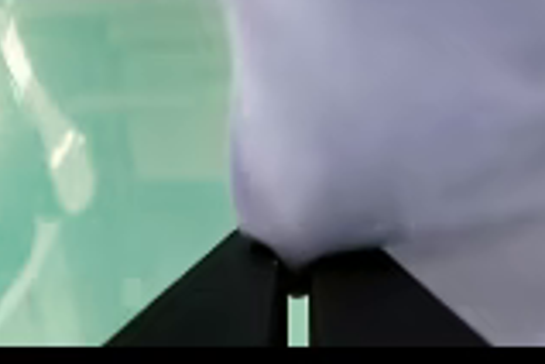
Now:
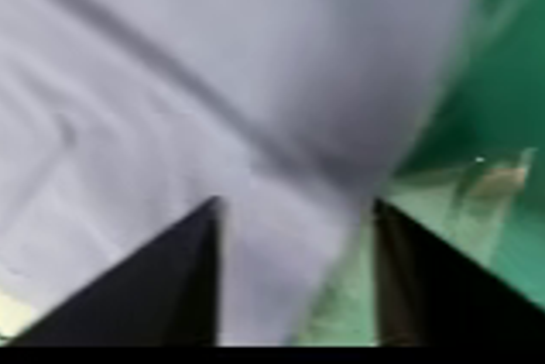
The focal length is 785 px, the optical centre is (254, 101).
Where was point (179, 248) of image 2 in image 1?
on the gripper
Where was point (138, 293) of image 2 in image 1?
on the gripper
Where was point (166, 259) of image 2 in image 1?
on the gripper
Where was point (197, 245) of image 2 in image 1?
on the gripper
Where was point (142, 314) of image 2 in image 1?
on the gripper
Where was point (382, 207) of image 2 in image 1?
on the gripper
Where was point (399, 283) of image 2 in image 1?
on the gripper
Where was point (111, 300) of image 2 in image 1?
on the gripper
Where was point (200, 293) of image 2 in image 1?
on the gripper
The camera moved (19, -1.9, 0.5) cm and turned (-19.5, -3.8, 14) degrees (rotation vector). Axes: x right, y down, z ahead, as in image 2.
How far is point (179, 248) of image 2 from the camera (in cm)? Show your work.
Match in image 1: it moves with the camera, so can't triangulate
Depth: about 13.7 cm
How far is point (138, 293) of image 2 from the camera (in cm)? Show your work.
Match in image 1: it moves with the camera, so can't triangulate
Depth: about 11.9 cm
